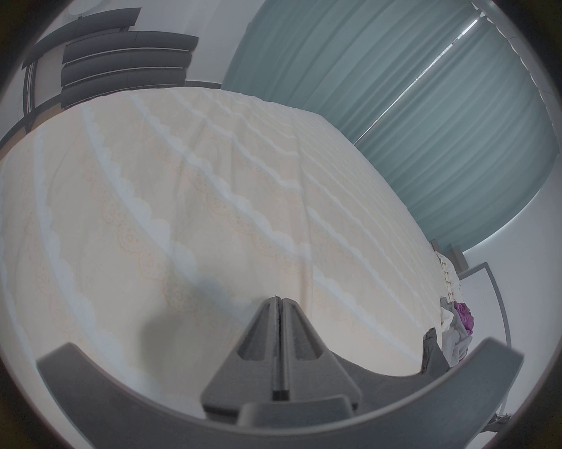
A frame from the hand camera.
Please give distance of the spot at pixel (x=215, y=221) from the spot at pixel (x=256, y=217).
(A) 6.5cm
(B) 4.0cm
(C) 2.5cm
(B)
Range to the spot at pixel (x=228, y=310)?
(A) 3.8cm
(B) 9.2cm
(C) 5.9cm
(B)
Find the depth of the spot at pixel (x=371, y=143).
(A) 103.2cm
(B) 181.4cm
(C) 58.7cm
(A)
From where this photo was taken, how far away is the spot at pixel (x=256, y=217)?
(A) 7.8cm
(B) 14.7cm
(B)
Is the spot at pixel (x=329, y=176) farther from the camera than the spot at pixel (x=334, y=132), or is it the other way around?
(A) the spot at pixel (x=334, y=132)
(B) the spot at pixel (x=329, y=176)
(A)
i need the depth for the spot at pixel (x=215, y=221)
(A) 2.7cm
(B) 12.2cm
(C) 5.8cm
(B)
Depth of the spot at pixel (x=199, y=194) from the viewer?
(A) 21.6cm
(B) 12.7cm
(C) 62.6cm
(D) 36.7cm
(B)
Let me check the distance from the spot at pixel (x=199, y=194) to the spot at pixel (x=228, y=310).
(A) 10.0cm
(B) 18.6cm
(A)
